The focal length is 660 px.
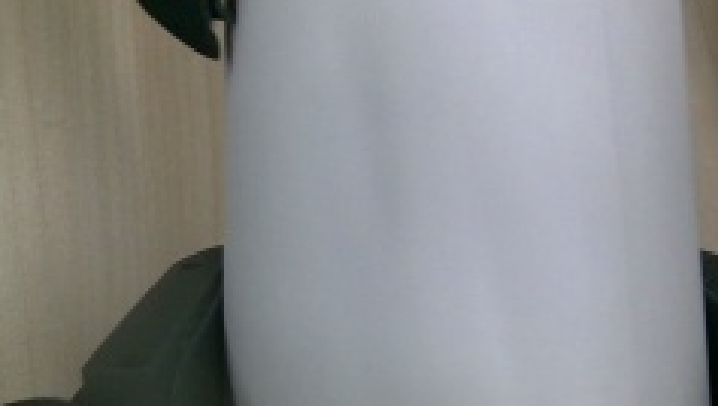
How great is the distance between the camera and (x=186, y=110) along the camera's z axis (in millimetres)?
165

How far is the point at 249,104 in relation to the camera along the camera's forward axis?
0.063m

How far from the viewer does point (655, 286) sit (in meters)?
0.057

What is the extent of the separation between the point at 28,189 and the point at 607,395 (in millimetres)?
144

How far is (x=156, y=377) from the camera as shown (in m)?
0.059

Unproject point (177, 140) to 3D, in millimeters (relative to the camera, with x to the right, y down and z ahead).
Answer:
(-44, -15, 163)

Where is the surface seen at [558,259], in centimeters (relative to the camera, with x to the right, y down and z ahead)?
(1.7, 0.5, 5.4)

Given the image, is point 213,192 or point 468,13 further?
point 213,192

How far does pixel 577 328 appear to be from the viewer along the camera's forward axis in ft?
0.176

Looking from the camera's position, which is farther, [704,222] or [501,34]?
[704,222]

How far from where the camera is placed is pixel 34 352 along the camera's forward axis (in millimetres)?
148

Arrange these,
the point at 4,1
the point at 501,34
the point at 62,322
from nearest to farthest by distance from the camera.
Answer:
the point at 501,34
the point at 62,322
the point at 4,1

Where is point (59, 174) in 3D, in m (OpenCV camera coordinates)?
(-0.070, -0.007, 0.159)

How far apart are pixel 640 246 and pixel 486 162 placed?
0.65 inches

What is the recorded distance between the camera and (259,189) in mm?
61

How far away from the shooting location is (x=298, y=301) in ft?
0.190

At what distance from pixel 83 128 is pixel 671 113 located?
0.458ft

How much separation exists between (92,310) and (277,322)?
4.19 inches

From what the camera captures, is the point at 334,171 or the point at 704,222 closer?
the point at 334,171

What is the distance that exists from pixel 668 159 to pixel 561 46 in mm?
16

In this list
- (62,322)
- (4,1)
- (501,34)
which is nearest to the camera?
(501,34)

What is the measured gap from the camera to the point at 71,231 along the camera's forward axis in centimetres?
15.6
